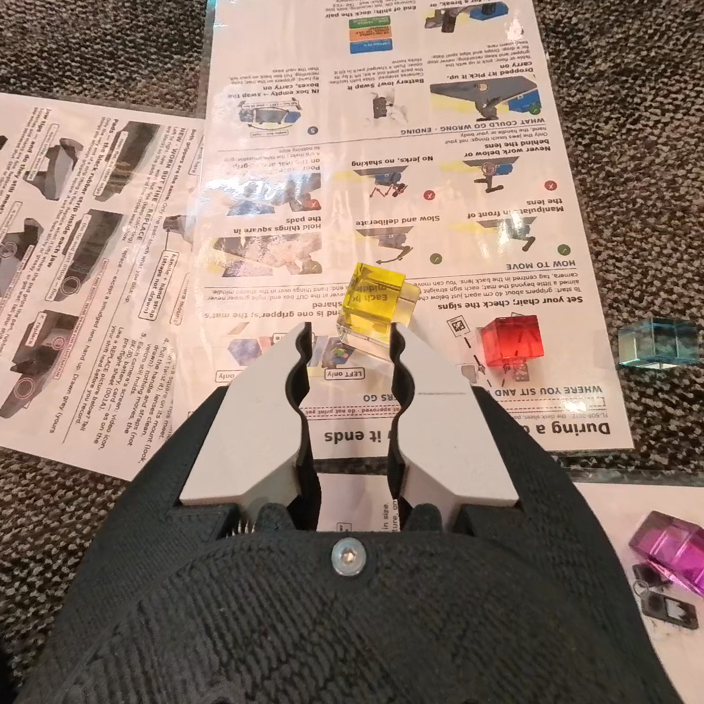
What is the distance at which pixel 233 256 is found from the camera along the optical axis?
22.0 centimetres

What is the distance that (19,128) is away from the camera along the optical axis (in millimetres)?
257

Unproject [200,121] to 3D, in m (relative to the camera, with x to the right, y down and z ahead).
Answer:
(-0.127, -0.195, 0.249)

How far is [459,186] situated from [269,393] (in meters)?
0.22

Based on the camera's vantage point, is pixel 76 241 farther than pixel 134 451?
Yes

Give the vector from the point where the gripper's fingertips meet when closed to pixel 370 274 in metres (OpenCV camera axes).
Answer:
(0.010, -0.029, 0.009)

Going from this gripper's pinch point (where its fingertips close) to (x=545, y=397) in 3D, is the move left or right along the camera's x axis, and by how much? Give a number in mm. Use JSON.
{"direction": "right", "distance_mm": 122}

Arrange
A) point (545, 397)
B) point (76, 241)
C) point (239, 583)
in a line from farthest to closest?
1. point (76, 241)
2. point (545, 397)
3. point (239, 583)

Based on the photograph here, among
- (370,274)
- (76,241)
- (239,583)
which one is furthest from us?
(76,241)

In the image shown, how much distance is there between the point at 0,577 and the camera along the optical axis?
18.2 cm

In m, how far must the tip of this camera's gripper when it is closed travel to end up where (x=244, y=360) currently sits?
0.09

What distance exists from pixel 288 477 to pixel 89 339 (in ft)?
0.75

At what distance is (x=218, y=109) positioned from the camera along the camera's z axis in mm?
250

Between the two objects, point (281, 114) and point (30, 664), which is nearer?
point (30, 664)

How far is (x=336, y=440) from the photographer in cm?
18.4

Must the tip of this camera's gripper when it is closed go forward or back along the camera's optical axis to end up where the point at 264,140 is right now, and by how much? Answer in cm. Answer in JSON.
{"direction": "forward", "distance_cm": 8.8}

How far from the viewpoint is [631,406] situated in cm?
18.2

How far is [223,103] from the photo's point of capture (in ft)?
0.82

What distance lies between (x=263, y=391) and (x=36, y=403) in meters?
0.22

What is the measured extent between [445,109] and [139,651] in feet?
1.06

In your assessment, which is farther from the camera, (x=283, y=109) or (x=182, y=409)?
(x=283, y=109)

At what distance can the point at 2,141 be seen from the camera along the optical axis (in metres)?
0.26

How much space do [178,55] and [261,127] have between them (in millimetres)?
118

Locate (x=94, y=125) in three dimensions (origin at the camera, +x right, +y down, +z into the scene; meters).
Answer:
(-0.222, -0.195, 0.254)

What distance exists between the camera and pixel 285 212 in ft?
0.74

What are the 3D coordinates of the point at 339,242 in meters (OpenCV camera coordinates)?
(-0.009, -0.081, 0.218)
